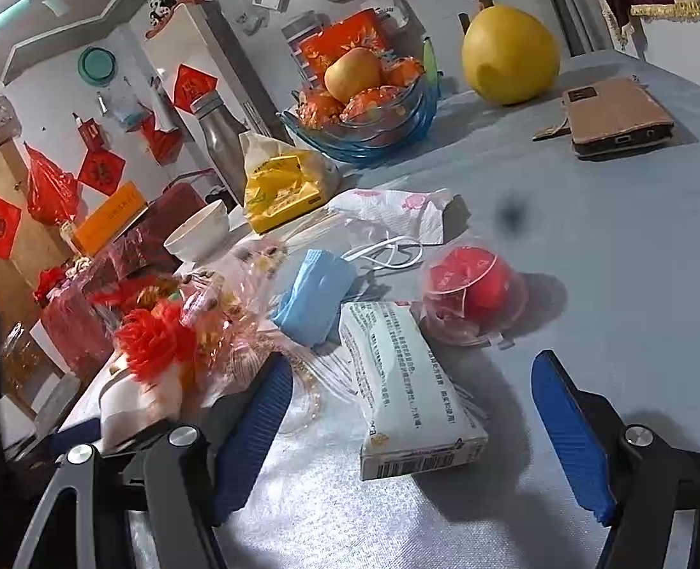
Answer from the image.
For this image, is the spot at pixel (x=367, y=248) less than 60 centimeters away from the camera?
Yes
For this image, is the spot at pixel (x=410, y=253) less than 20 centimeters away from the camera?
No
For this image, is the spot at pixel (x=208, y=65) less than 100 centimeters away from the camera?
No
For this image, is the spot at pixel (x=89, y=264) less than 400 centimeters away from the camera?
Yes
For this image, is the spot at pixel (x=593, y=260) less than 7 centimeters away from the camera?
No
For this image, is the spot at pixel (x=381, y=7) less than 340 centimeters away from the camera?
Yes
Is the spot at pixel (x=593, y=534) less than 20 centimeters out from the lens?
Yes
